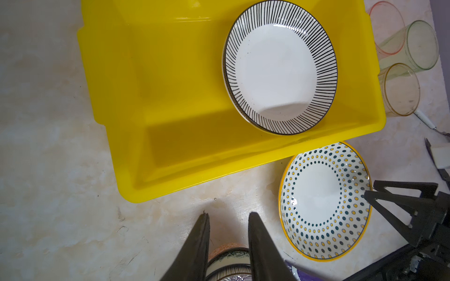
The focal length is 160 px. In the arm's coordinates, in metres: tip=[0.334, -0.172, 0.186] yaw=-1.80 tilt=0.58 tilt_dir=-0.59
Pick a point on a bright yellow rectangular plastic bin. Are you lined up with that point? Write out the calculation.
Bright yellow rectangular plastic bin: pixel (170, 97)
Going straight down, the gripper lands at: (201, 175)
Gap right in the image: about -0.051 m
Gap up in the image: about 0.119 m
Image right, in the arm's axes = (cos(yaw), sin(yaw)) = (cos(-1.80), sin(-1.80)) = (-0.227, -0.974)
Image up, in the arm's axes = (-sin(yaw), cos(yaw)) = (0.974, -0.227)
Move = gap right * image right + gap up * image up = -0.051 * (-0.227, -0.974) + 0.119 * (0.974, -0.227) = (0.127, 0.023) m
Goal = tip + move = (0.334, -0.172) + (0.127, 0.023) = (0.461, -0.149) m
Length of the move = sqrt(0.127^2 + 0.023^2) = 0.129 m
Lined up (within 0.02 m)? 0.129 >= 0.02, so no
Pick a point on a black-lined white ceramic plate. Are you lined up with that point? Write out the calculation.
Black-lined white ceramic plate: pixel (280, 65)
Going straight down, the gripper lands at: (201, 175)
Gap right in the image: about 0.137 m
Gap up in the image: about 0.180 m
Image right, in the arm's axes = (cos(yaw), sin(yaw)) = (cos(-1.80), sin(-1.80)) = (-0.227, -0.974)
Image up, in the arm's axes = (-sin(yaw), cos(yaw)) = (0.974, -0.227)
Move = gap right * image right + gap up * image up = 0.137 * (-0.227, -0.974) + 0.180 * (0.974, -0.227) = (0.144, -0.174) m
Goal = tip + move = (0.334, -0.172) + (0.144, -0.174) = (0.478, -0.346) m
Length of the move = sqrt(0.144^2 + (-0.174)^2) = 0.226 m
Lined up (within 0.02 m)? 0.226 >= 0.02, so no
